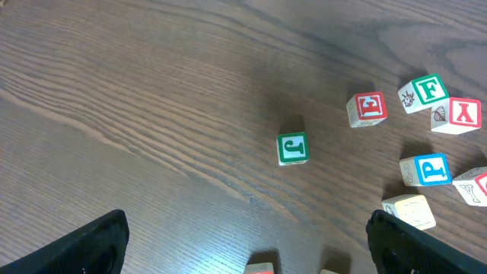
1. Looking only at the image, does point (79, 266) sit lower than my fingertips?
yes
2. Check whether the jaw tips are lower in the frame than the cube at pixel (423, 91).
yes
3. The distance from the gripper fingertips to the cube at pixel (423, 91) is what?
0.264 metres
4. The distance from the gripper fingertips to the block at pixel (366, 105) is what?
0.222 metres
